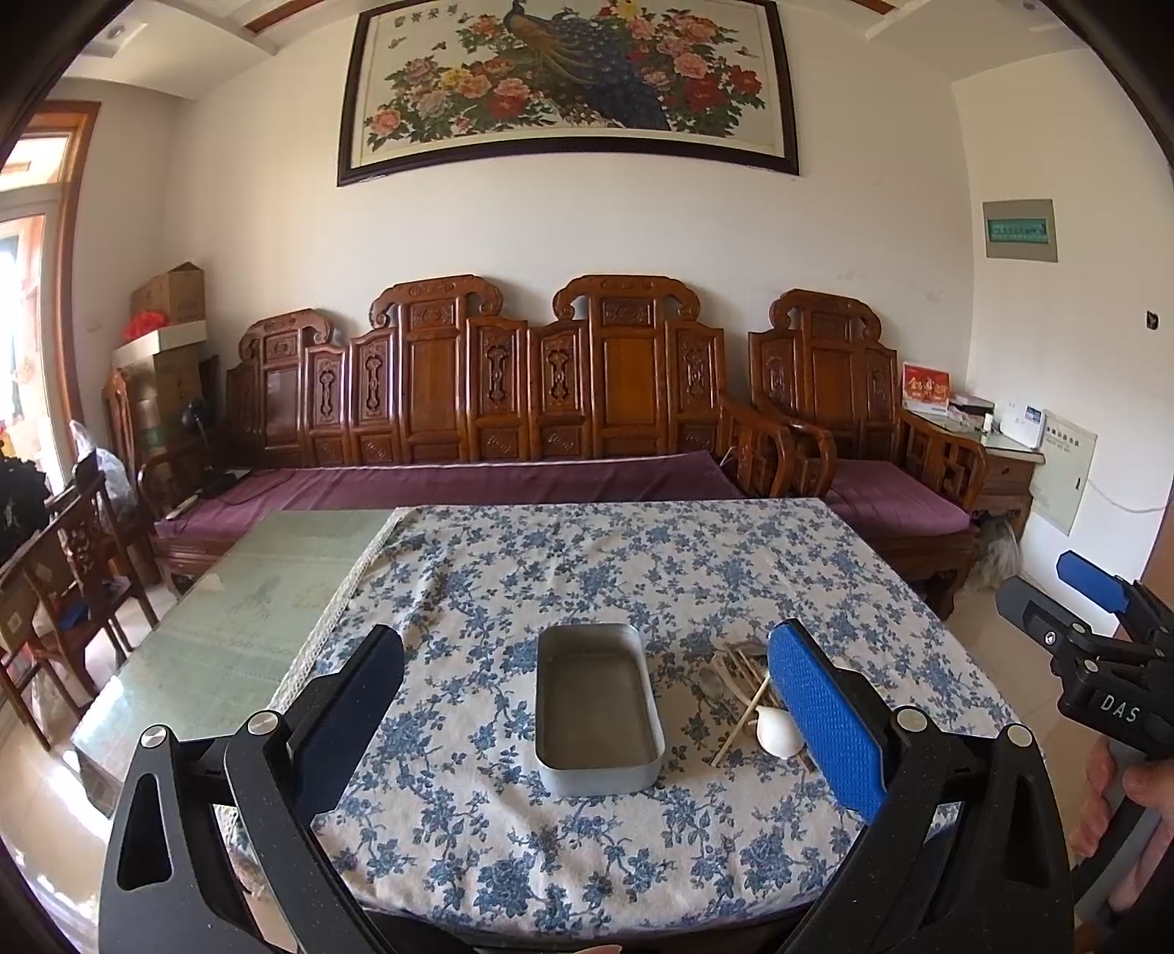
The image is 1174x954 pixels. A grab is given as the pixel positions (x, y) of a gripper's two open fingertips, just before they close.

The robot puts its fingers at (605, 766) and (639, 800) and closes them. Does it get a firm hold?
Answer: Yes

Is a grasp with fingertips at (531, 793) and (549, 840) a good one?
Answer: No

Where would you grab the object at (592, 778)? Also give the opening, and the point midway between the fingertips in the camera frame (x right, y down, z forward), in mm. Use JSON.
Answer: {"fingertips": [[602, 766], [630, 803]], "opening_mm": 50, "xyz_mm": [28, 266, 362]}

